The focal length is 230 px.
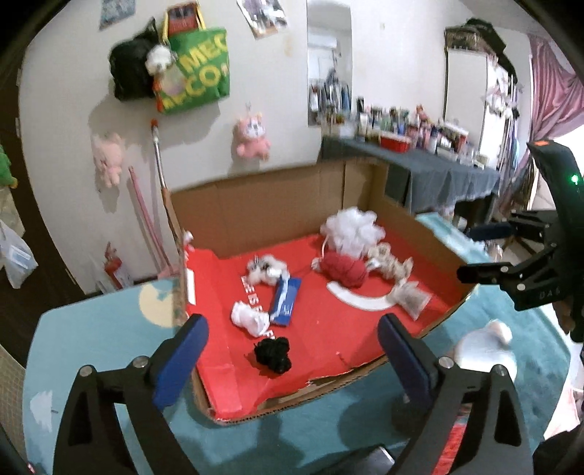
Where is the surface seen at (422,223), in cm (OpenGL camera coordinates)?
(20.8, 4.9, -31.4)

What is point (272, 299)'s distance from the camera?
30.2cm

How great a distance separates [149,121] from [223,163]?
1.559 ft

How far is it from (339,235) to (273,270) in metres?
0.117

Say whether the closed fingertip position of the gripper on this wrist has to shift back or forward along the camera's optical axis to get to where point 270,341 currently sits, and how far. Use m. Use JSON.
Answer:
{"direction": "forward", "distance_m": 0.085}

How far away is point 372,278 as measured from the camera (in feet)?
1.077

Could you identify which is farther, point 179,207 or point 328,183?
point 328,183

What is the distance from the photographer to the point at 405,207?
77.0 cm

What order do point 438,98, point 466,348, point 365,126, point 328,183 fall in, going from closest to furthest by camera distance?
point 466,348, point 328,183, point 365,126, point 438,98

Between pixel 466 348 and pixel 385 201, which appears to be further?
pixel 385 201

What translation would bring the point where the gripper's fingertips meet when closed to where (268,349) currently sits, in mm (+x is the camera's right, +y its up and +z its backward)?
(-24, -61, -77)

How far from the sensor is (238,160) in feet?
3.647

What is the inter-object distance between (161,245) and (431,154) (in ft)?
5.541

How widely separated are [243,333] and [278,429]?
0.125 metres

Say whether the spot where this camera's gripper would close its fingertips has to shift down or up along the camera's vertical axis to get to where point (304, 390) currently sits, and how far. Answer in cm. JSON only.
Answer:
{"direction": "down", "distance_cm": 10.3}

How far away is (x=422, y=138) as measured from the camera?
1.093 m

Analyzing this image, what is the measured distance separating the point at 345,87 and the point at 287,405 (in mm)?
1457

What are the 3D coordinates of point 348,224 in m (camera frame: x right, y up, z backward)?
(0.089, 0.046, -0.347)

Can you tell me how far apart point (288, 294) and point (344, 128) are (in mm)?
1170

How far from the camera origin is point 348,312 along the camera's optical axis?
0.920 ft

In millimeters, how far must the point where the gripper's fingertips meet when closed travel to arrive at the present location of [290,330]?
144

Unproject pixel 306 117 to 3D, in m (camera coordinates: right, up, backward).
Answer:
(0.080, 0.766, -1.090)

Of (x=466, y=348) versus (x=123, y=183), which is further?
(x=123, y=183)

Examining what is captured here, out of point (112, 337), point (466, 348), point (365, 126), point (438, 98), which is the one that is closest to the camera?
point (466, 348)

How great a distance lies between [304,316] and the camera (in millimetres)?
278

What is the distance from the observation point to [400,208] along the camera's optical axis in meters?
0.351

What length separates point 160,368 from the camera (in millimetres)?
65
